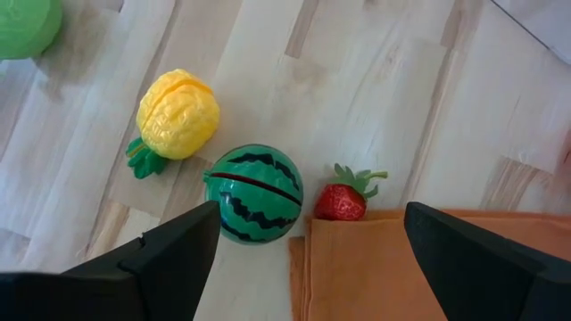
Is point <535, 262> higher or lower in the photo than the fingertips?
Lower
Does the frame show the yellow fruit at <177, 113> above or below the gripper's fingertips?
Above
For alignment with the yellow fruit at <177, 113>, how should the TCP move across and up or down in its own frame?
Left 7.8 cm and up 2.4 cm
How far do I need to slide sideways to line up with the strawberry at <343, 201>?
Right 2.6 cm
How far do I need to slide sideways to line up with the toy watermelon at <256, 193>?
Left 2.8 cm
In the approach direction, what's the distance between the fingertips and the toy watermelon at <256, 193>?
4.9 cm
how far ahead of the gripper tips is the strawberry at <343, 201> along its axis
7.1 cm
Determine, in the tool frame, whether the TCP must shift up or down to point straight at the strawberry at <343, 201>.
Down
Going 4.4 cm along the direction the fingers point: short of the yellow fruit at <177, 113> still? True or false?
True
